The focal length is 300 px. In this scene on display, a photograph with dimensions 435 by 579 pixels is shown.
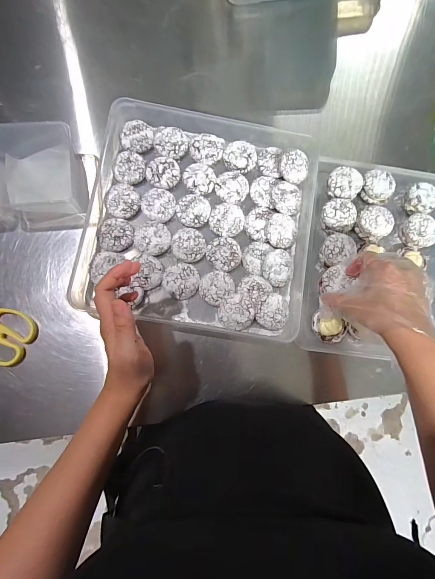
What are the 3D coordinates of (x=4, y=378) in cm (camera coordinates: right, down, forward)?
(-28.0, 11.8, 39.0)

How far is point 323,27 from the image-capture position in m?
0.544

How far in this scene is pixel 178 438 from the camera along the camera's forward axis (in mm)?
359

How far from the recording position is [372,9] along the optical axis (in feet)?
1.780

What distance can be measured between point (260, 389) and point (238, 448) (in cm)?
7.9

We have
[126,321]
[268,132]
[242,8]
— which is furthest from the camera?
[242,8]

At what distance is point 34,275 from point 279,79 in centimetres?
57.5

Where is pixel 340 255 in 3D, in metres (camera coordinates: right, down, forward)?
(0.172, -0.048, 0.413)

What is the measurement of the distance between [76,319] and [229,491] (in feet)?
0.961

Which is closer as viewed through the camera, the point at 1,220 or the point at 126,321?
the point at 126,321

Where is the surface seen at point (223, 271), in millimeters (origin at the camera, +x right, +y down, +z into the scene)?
(8, -25, 414)

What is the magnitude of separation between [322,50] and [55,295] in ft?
2.120

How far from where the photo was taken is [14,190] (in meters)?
0.402

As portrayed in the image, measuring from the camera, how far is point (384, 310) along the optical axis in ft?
1.013

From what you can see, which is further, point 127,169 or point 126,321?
point 127,169

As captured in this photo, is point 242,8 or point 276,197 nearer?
point 276,197

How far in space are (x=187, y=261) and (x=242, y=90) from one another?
1.339 feet

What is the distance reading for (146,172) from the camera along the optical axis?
0.424m

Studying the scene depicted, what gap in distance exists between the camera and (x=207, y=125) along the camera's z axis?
17.34 inches

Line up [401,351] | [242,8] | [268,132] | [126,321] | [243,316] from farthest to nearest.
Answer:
[242,8], [268,132], [243,316], [401,351], [126,321]

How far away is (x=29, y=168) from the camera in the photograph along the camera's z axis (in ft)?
1.392

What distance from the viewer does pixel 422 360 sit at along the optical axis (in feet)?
0.941

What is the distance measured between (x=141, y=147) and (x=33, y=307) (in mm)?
270
